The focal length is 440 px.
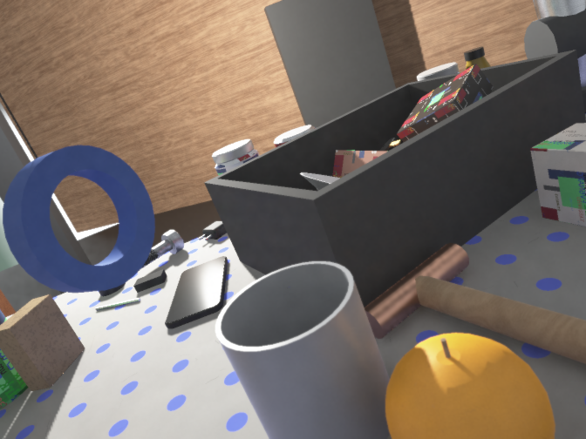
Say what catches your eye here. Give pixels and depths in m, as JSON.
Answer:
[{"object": "mug", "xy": [313, 365], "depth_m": 0.230}, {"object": "bolt", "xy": [167, 245], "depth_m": 0.715}, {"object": "hammer", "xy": [526, 323], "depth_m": 0.278}]

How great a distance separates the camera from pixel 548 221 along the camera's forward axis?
0.417 meters

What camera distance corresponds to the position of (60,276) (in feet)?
1.011

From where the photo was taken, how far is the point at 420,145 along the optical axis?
38.7cm

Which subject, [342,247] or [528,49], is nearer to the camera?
[342,247]

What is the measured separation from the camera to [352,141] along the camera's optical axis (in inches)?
25.73

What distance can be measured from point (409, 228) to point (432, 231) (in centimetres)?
3.0

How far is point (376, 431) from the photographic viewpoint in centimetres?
25.7

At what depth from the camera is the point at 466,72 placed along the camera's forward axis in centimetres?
50.7

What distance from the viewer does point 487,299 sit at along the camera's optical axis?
1.008 ft

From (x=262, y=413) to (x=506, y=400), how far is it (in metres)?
0.135

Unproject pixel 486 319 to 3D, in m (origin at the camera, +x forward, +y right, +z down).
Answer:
(0.302, 0.134, 0.069)

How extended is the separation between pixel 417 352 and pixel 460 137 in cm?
25.8

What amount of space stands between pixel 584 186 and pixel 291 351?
30.3 centimetres

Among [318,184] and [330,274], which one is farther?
[318,184]

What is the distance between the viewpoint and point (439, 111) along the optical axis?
0.474m

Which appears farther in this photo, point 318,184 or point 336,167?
point 336,167

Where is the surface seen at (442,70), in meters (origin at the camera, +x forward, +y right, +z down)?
(0.687, 0.236, -0.236)
